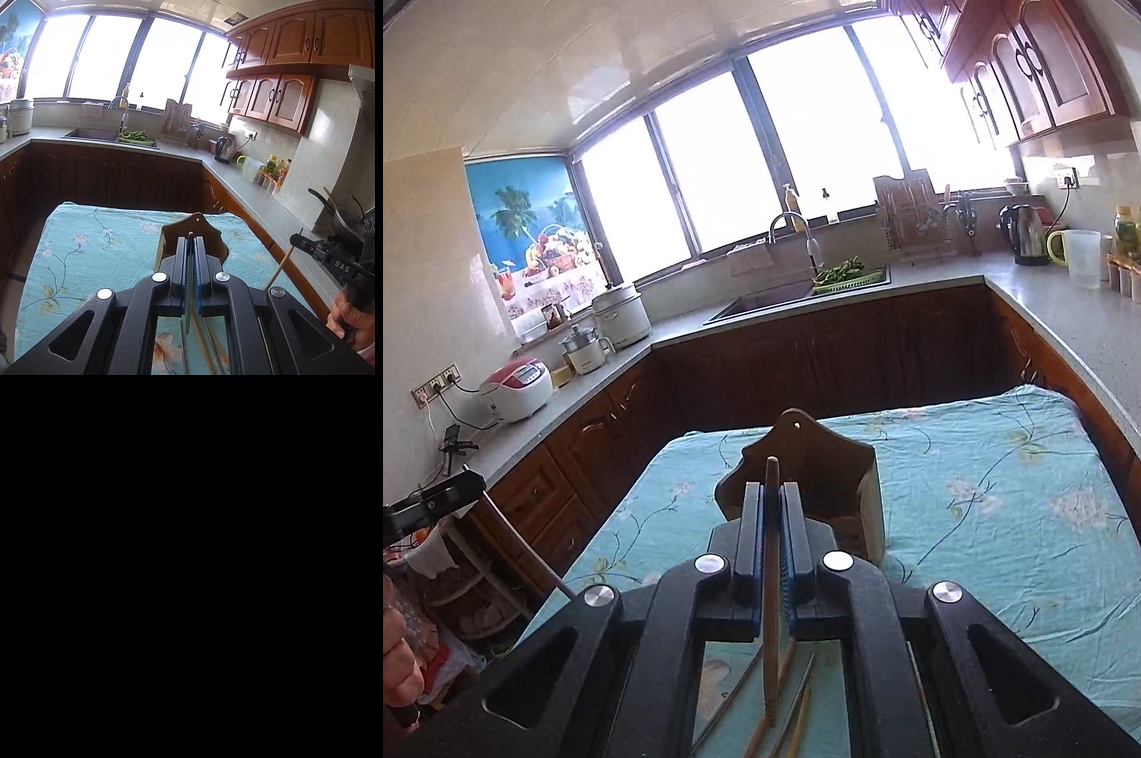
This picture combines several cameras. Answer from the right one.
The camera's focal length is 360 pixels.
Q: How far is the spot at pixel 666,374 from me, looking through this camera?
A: 1552 millimetres
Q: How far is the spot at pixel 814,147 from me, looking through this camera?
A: 1537 millimetres
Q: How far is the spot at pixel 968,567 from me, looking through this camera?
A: 273 millimetres
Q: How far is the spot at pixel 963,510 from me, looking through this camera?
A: 339 millimetres
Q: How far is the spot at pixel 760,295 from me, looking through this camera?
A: 1736 millimetres
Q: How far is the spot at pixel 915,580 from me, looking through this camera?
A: 286 millimetres
